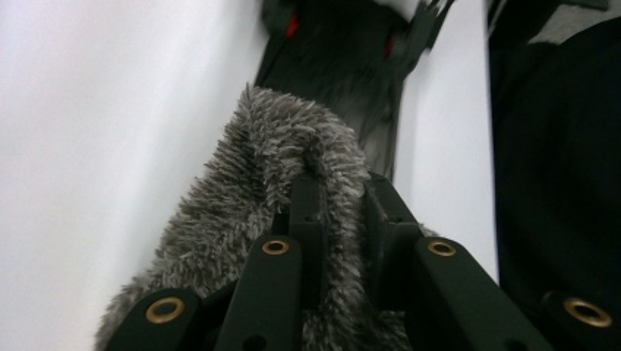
### What distance separates point (153, 234) from the camera? Give it in centimetres.
About 15 cm.

### If I'm looking through this camera, how far away is point (365, 193)? Give it in centimetres.
About 9 cm.

### Point (592, 28) and point (290, 272): which one is nearer to the camera?
Point (290, 272).

### Determine whether point (511, 266) is located at a distance greater than 30 cm from the camera. Reply YES or NO.
NO.

### Could you check which is nearer to the camera, point (520, 18) or point (321, 62)?
Point (321, 62).

### What is the distance between point (520, 18) and point (592, 28), measured point to point? Give it in centimetres.
About 12 cm.

### Give an estimate of the distance between point (365, 193) and point (290, 272). Give it in centimetres.
About 4 cm.

